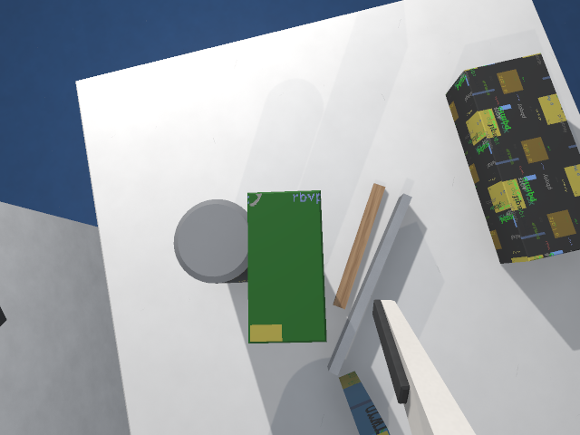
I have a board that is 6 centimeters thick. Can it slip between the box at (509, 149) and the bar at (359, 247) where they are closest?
Yes.

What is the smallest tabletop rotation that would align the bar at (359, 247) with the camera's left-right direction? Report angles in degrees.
70 degrees.

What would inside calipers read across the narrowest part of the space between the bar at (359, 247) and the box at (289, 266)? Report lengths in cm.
2 centimeters.

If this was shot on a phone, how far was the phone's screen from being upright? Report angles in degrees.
80 degrees.

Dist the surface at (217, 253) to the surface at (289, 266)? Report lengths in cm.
9 centimeters.

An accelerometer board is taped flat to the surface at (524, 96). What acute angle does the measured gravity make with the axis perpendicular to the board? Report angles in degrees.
0 degrees.

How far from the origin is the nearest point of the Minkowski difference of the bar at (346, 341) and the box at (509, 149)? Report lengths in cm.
7 centimeters.

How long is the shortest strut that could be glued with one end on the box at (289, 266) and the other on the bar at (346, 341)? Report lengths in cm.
4 centimeters.

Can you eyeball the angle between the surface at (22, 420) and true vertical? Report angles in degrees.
0 degrees.

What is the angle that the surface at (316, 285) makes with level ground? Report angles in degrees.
0 degrees.

